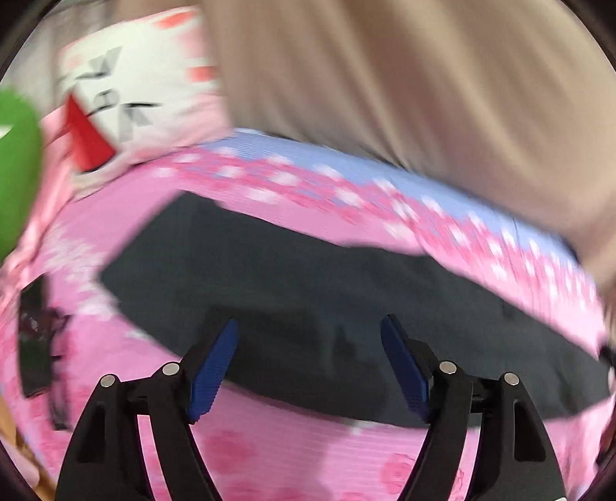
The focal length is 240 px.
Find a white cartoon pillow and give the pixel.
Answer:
[126, 87]

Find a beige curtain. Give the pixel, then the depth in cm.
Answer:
[406,83], 28.2 cm

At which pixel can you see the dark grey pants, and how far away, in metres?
(309,293), 0.220 metres

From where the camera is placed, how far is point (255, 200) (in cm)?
31.5

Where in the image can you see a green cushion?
(14, 168)

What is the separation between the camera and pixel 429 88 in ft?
0.881

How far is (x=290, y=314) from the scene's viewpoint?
206 mm

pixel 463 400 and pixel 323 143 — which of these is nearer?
pixel 463 400

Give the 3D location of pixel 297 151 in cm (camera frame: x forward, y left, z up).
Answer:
(43.7, 2.1, 19.1)

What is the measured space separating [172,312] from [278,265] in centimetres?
11.3

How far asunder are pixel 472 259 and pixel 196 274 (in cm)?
37.0

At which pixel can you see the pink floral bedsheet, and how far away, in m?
(270,456), 0.124 m

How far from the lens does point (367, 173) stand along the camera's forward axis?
0.413 metres

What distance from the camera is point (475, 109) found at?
25.5 cm

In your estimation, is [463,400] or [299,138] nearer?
[463,400]

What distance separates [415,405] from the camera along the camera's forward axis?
0.065m

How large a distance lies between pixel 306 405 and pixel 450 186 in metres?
0.476

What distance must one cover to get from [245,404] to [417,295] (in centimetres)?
19.2

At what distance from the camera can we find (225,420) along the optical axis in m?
0.138

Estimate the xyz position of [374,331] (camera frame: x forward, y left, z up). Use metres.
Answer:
(0.201, -0.060, -0.072)

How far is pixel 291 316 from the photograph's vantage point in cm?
20.5

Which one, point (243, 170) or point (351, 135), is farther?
point (351, 135)
